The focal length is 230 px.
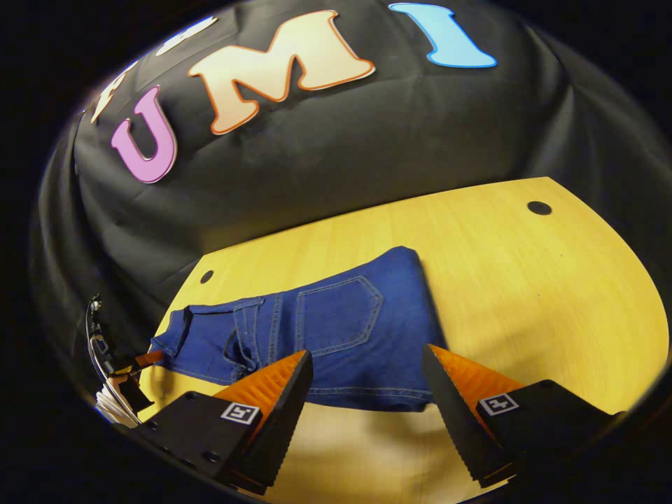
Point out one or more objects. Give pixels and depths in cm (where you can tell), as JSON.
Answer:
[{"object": "white sleeve", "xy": [112, 404]}, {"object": "jeans", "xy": [336, 329], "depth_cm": 28.4}]

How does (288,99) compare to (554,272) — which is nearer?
(554,272)

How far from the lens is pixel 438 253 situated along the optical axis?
0.357 m

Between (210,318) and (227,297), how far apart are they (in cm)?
7.7

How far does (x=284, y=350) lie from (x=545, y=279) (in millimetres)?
400

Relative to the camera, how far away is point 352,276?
13.72 inches

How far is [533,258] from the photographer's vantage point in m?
0.258

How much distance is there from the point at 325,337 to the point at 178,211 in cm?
63.3

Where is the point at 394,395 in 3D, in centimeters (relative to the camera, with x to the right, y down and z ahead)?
(5.5, 16.7, 18.3)

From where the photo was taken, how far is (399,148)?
0.443 meters

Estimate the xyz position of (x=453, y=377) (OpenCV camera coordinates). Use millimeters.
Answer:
(61, 77, 92)

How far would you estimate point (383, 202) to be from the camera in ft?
1.814

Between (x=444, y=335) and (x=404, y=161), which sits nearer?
(x=444, y=335)

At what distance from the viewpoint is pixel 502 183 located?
1.459 feet

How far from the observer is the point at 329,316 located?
0.307 metres

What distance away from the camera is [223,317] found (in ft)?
1.297

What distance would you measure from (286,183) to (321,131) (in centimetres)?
16.7
